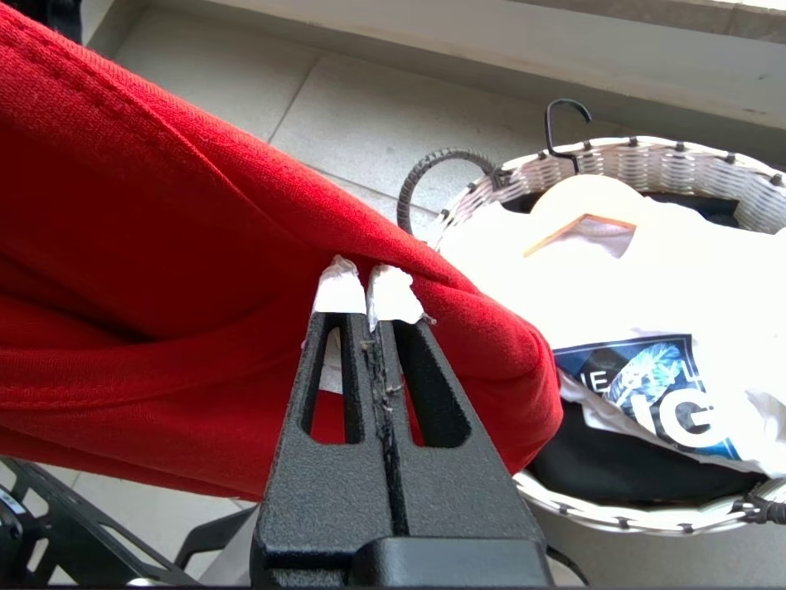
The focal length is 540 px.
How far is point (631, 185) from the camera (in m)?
0.549
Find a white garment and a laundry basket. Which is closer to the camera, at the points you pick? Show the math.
White garment: at (700, 359), depth ≈ 43.7 cm
Laundry basket: at (663, 167), depth ≈ 51.6 cm
Depths: 43.7 < 51.6
Answer: white garment
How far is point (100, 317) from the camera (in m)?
0.147
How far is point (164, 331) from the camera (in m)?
0.149
